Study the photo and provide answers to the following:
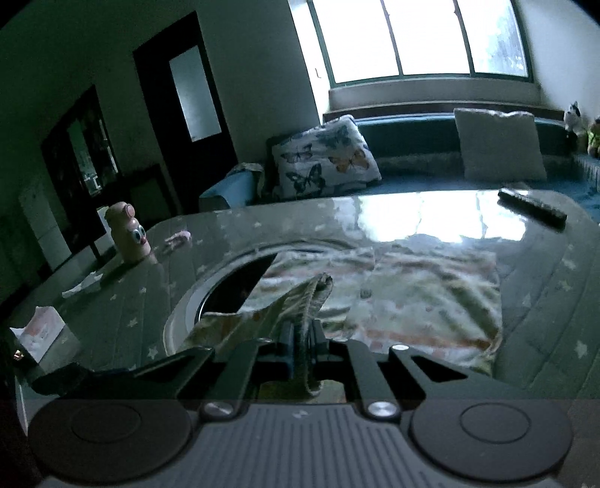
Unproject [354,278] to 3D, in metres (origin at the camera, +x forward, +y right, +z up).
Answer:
(0.370, 0.073, -0.025)

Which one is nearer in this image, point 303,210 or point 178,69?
point 303,210

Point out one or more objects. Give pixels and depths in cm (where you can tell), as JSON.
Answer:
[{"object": "window seat", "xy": [431, 164]}, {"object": "butterfly cushion", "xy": [324, 157], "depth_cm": 161.8}]

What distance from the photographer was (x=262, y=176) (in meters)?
1.798

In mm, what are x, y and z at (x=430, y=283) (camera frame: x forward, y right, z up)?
(315, 159, -29)

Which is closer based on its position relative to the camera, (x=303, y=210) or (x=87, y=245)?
(x=303, y=210)

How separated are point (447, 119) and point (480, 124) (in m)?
0.226

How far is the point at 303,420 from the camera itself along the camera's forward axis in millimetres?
51

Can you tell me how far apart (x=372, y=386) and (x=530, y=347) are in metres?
0.256

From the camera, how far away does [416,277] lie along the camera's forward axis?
332 mm

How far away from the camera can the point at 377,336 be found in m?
0.270

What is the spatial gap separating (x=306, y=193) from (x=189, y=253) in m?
1.137

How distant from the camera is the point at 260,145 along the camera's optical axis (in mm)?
2084

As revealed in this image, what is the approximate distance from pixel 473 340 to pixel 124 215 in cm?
69.9

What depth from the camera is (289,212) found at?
630 mm

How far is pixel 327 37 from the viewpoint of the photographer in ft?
6.648

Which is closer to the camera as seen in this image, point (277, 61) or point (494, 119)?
point (494, 119)

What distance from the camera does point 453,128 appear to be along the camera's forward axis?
4.747 ft
